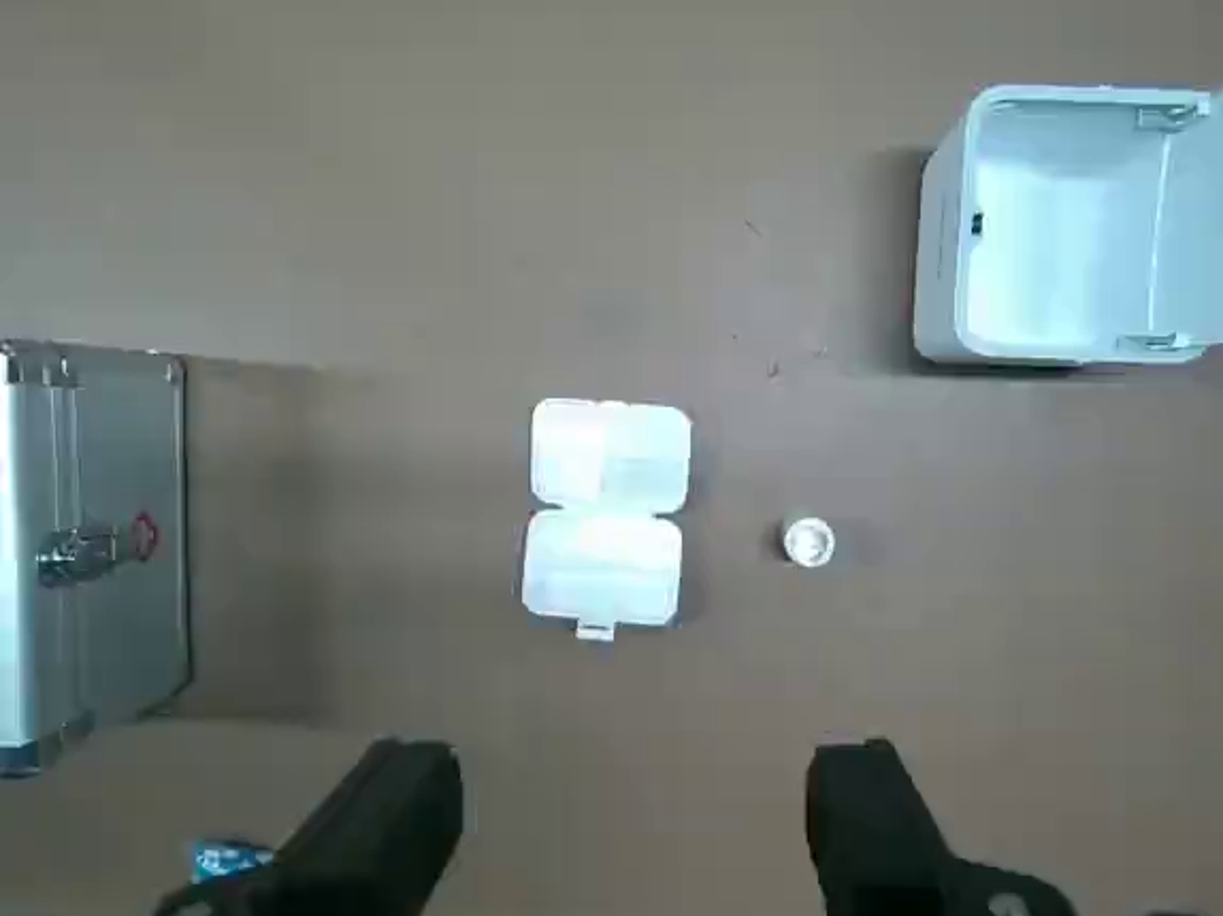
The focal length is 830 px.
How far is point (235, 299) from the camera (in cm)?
58.2
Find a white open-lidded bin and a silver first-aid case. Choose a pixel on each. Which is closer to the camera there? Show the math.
White open-lidded bin: pixel (1104, 224), depth ≈ 55.8 cm
Silver first-aid case: pixel (92, 418), depth ≈ 49.3 cm
Depths: 49.3 < 55.8
Answer: silver first-aid case
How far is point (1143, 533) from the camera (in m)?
0.593
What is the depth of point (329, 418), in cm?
59.2
